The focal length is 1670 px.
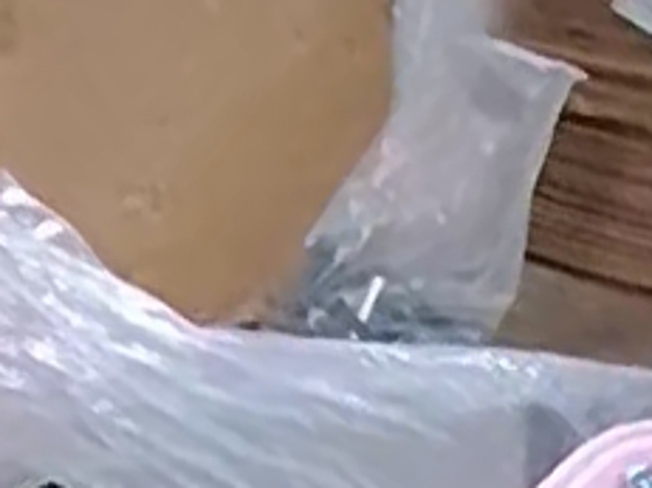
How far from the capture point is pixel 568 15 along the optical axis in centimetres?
155.0

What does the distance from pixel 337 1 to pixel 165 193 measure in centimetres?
22.4

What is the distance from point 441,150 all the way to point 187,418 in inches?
26.41

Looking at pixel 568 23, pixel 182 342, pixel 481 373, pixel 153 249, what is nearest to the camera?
pixel 182 342

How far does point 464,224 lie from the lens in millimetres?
1257

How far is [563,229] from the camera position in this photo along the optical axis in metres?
1.280

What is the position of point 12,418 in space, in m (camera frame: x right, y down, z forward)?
(-0.115, 0.064, 0.615)

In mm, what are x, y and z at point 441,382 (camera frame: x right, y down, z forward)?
(45, 54, 653)

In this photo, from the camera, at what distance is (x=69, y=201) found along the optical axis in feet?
3.814

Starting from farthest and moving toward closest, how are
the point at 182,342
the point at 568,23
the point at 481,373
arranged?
the point at 568,23, the point at 481,373, the point at 182,342

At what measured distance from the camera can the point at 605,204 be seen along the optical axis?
1.285 metres

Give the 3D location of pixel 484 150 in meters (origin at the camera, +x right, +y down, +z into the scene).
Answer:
(0.117, -0.069, 1.241)

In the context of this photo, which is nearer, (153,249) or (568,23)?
(153,249)

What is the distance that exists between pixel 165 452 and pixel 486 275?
0.605 meters

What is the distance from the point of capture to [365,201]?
123.6cm

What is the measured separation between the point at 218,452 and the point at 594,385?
177mm

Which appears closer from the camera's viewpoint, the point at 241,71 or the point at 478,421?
the point at 478,421

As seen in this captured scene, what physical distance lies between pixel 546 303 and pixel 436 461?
62.5 centimetres

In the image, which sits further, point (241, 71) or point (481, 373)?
point (241, 71)

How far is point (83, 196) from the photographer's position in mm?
1171

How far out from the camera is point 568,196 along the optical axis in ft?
4.205

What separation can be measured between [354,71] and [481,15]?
22.5 centimetres

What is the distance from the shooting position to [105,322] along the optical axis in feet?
1.975
